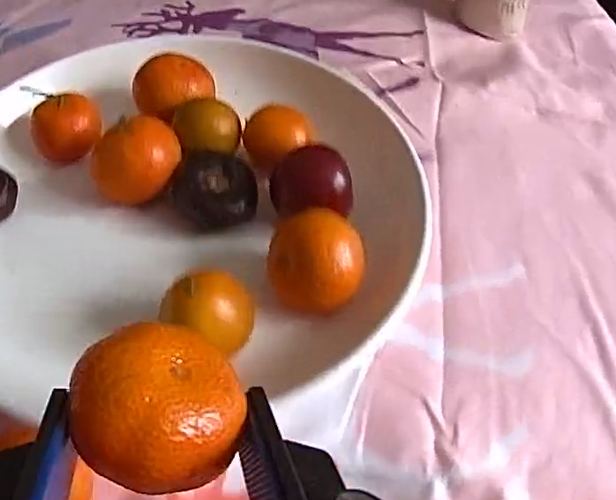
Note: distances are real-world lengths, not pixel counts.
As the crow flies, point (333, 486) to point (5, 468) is 57 mm.
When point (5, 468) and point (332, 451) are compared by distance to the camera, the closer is point (5, 468).
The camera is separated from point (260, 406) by 110 mm.
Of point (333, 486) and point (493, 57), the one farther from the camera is point (493, 57).
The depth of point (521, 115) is 344 mm.
